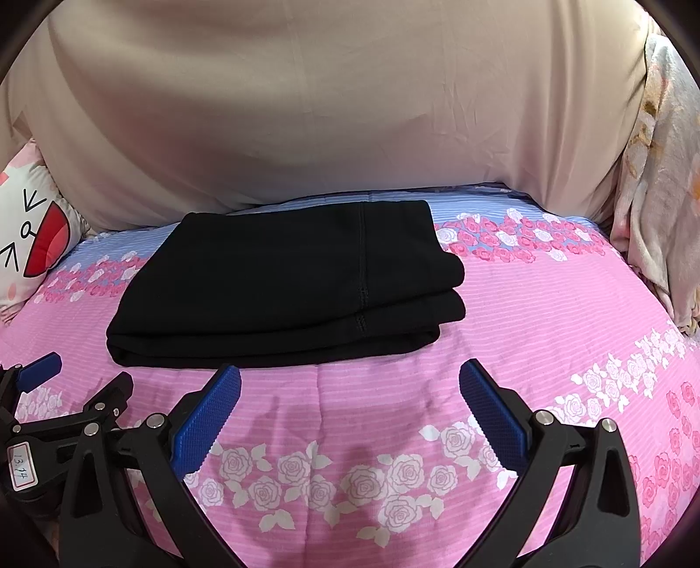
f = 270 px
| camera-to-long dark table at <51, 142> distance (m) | can't see any long dark table |
